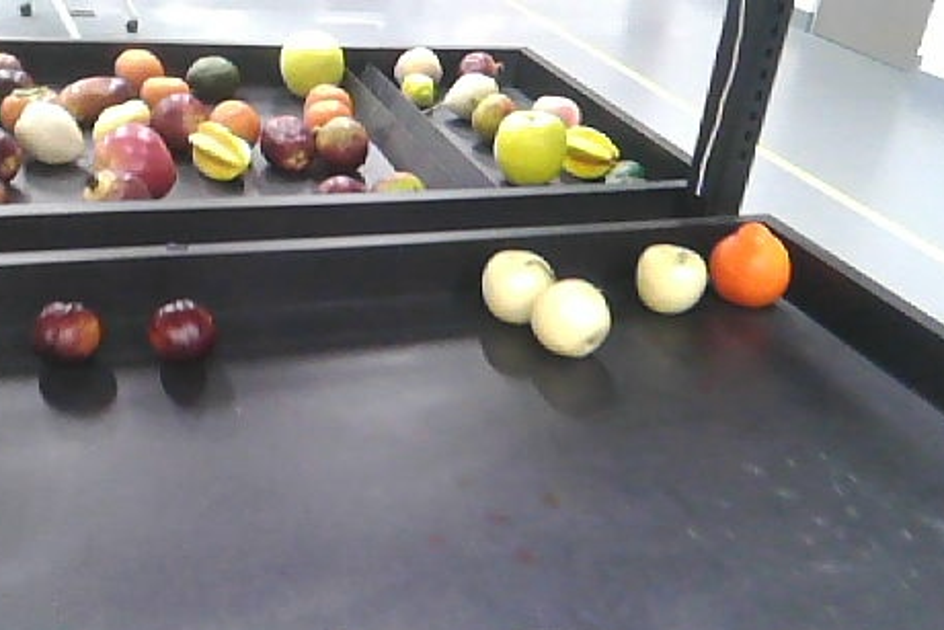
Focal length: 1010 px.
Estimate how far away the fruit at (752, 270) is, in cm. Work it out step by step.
Actual span ≈ 9.4 cm
Endpoints: (722, 240), (778, 296)
Span in the image = sqrt((778 - 722)^2 + (296 - 240)^2) = 79 px
Depth = focal length * actual span / span in the image = 1010 * 9.4 / 79 = 120.2 cm
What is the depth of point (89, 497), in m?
0.807
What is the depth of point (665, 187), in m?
1.327
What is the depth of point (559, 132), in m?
1.436
